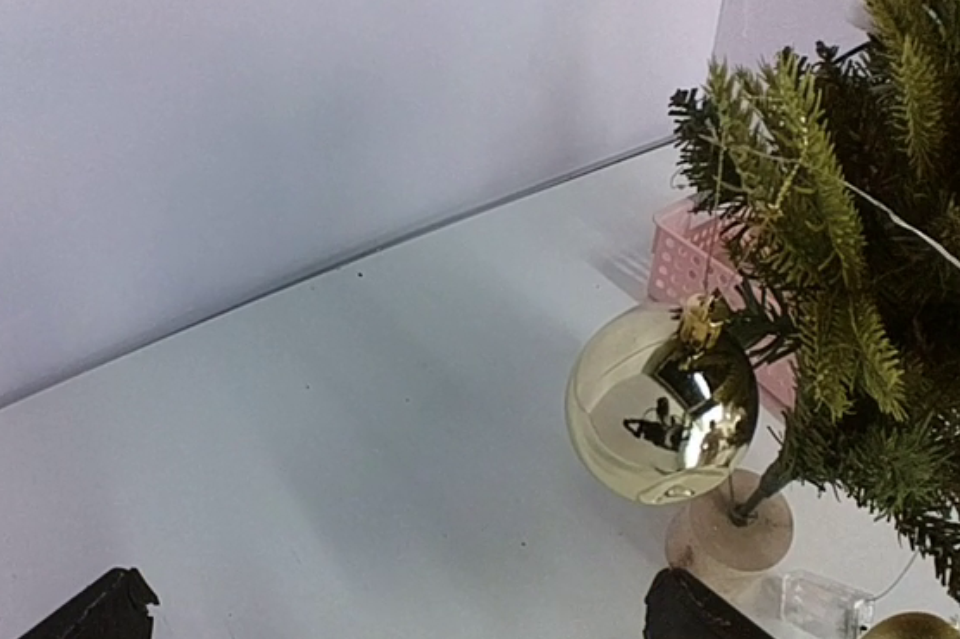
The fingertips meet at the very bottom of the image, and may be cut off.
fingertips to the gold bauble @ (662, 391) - 90 millimeters
